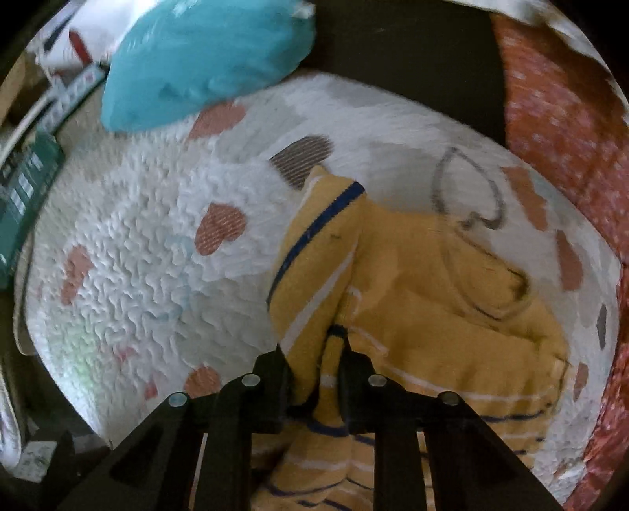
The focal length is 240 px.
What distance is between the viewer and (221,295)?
210mm

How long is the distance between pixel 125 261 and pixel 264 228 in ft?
0.57

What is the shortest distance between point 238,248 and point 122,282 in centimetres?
14.9

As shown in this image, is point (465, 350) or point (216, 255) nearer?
point (465, 350)

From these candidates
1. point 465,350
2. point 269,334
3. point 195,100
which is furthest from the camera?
point 195,100

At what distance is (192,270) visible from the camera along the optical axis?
0.721ft

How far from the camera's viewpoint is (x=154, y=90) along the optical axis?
22.6 centimetres

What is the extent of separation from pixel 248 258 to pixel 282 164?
114 mm

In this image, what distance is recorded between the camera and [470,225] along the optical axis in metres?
0.21

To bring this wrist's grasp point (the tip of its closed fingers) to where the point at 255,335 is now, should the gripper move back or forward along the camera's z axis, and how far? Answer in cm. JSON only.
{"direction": "forward", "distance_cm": 6.6}

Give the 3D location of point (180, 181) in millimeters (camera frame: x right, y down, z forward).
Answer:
(-160, -110, 252)

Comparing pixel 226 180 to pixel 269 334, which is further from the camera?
pixel 226 180

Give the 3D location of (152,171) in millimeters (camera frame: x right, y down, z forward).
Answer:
(-214, -134, 257)

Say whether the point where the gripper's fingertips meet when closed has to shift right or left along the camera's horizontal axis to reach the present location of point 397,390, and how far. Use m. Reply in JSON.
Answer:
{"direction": "right", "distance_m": 0.028}

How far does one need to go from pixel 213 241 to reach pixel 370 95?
1.002 feet

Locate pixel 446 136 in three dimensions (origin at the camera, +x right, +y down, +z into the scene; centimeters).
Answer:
(18.4, -18.2, 25.6)

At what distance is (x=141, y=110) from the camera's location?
250mm

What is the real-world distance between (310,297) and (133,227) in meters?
0.26

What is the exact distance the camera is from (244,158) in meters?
0.26

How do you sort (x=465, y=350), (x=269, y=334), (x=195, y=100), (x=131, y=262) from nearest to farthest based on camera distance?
(x=465, y=350), (x=269, y=334), (x=131, y=262), (x=195, y=100)

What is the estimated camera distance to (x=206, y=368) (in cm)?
18.8

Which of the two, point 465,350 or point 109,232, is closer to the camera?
point 465,350

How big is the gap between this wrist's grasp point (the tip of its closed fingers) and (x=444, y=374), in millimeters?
107

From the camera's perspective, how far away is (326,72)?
315 mm

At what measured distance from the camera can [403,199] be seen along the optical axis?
0.23 metres

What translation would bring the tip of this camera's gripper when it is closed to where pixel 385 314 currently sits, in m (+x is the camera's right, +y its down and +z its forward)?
(0.050, -0.007, 0.029)

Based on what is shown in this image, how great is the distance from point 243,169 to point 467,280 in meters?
0.26
